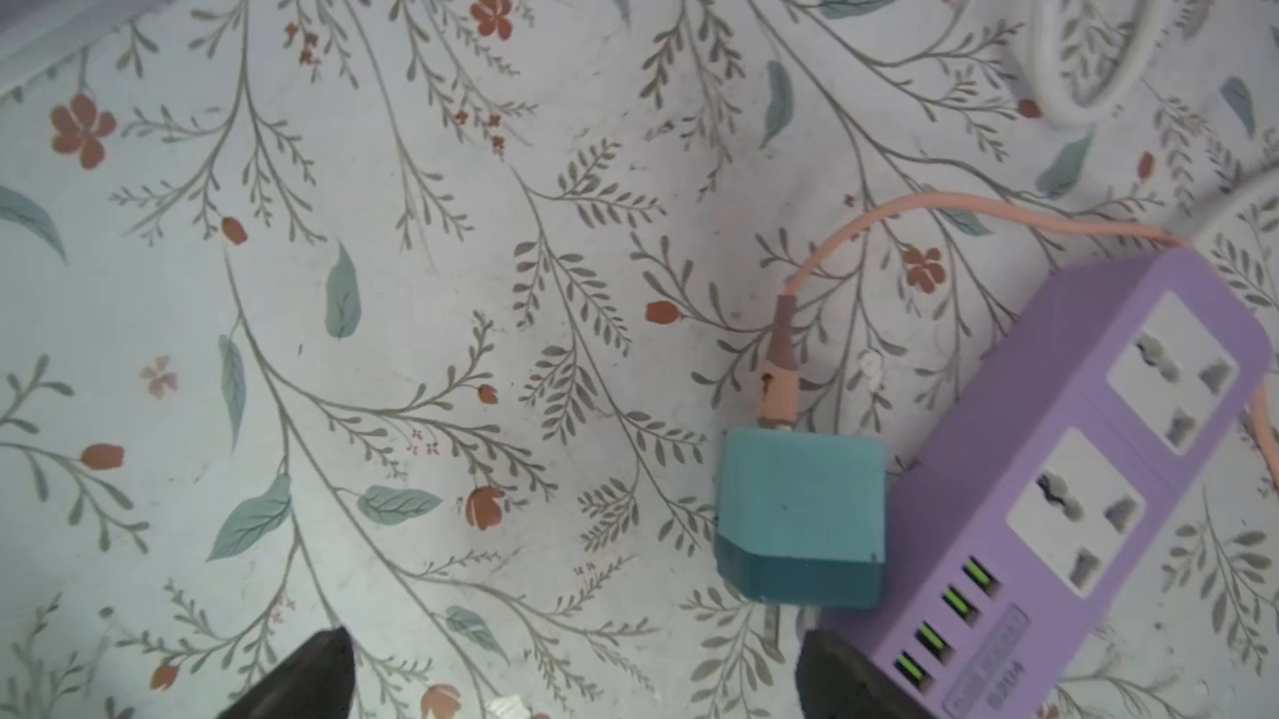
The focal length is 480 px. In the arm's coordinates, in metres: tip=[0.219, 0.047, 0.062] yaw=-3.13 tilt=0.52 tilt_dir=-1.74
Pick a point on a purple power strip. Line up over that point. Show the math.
Purple power strip: at (1094, 477)
Spot straight below the gripper: (569, 563)
Error right in the image ≈ 0.141 m
Error up in the image ≈ 0.027 m
Image right, in the arm's axes = (cos(yaw), sin(yaw)) = (cos(-3.13), sin(-3.13)) = (-1.000, -0.012)
Image up, in the arm's axes = (-sin(yaw), cos(yaw)) = (0.012, -1.000)
Move = error right · image right + error up · image up = 0.141 · (-1.000, -0.012) + 0.027 · (0.012, -1.000) = (-0.141, -0.029) m
New position = tip + move = (0.219, 0.047) + (-0.141, -0.029) = (0.078, 0.018) m
Length of the move = √((-0.141)² + (-0.029)²) = 0.144 m
Already lined up (within 0.02 m)? 0.144 ≥ 0.02, so no
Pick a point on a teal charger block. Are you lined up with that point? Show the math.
Teal charger block: at (801, 522)
Spot straight below the gripper: (569, 563)
Error right in the image ≈ 0.060 m
Error up in the image ≈ 0.016 m
Image right, in the arm's axes = (cos(yaw), sin(yaw)) = (cos(-3.13), sin(-3.13)) = (-1.000, -0.012)
Image up, in the arm's axes = (-sin(yaw), cos(yaw)) = (0.012, -1.000)
Move = error right · image right + error up · image up = 0.060 · (-1.000, -0.012) + 0.016 · (0.012, -1.000) = (-0.060, -0.017) m
New position = tip + move = (0.219, 0.047) + (-0.060, -0.017) = (0.159, 0.030) m
Length of the move = √((-0.060)² + (-0.017)²) = 0.062 m
Lined up (within 0.02 m)? 0.062 ≥ 0.02, so no
